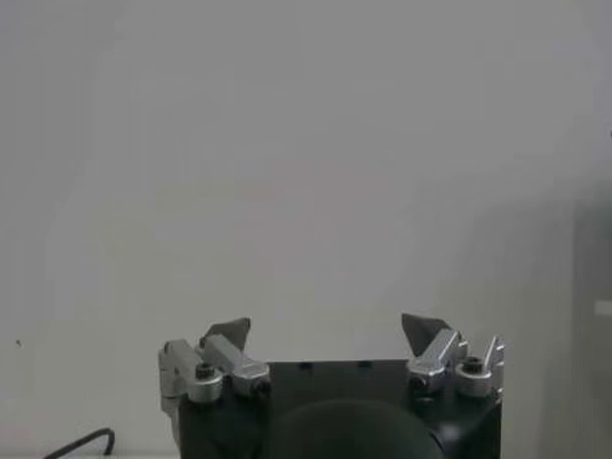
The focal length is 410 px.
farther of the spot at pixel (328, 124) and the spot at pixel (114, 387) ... The spot at pixel (328, 124)
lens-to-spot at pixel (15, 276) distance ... 49.8 centimeters
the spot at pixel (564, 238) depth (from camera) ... 63.7 centimeters
